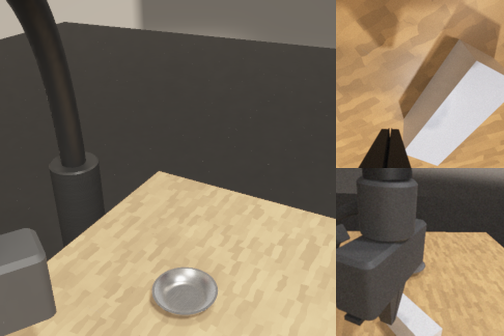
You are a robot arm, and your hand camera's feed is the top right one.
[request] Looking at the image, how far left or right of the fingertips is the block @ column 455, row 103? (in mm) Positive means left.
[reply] -47
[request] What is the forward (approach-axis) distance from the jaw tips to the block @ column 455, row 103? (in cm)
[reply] 2.4
